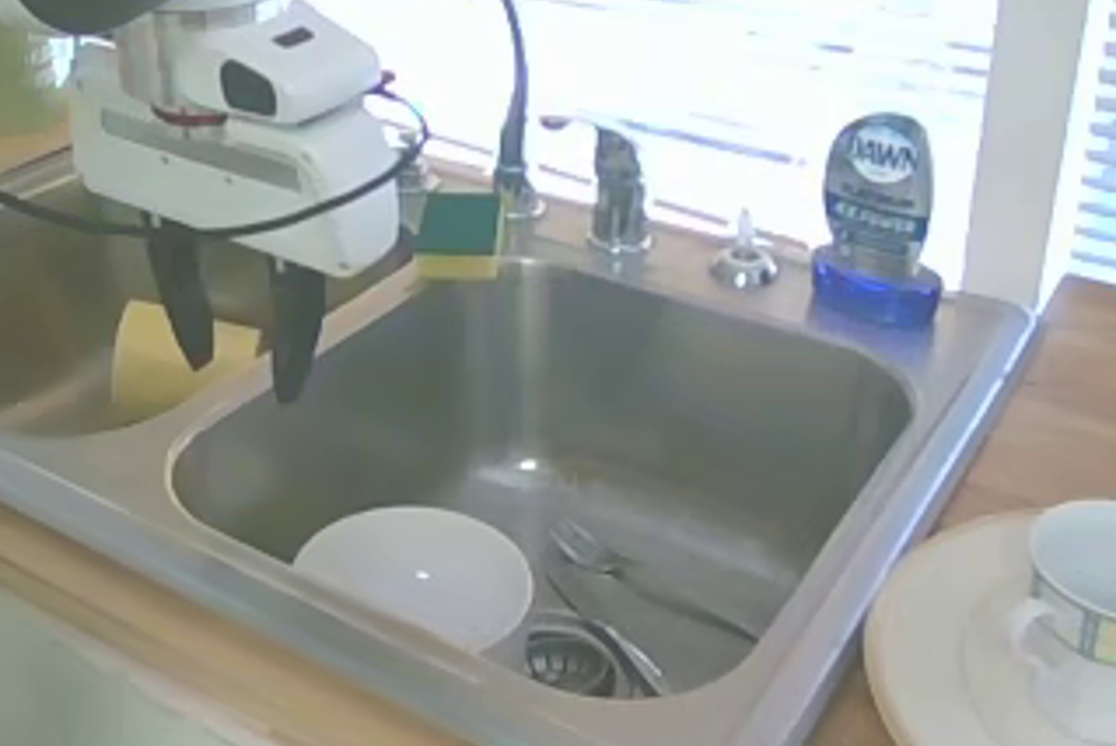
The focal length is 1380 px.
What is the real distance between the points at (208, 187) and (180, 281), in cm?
8.1
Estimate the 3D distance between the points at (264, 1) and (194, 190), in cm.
11.0
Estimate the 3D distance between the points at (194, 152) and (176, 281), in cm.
9.0
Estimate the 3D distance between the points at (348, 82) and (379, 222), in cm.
6.9
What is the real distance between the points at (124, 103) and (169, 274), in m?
0.100
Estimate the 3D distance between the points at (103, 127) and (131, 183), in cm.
3.3
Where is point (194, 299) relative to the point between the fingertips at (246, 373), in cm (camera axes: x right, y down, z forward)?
-2.9, -4.0, 0.2
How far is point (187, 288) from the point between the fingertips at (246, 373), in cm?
5.6
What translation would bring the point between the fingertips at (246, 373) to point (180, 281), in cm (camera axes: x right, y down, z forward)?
-3.4, -5.0, -1.0
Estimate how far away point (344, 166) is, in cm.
62.6
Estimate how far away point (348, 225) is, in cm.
63.2
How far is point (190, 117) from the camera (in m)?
0.655
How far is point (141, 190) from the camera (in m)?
0.717
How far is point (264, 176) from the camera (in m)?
0.657
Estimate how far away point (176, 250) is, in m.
0.734
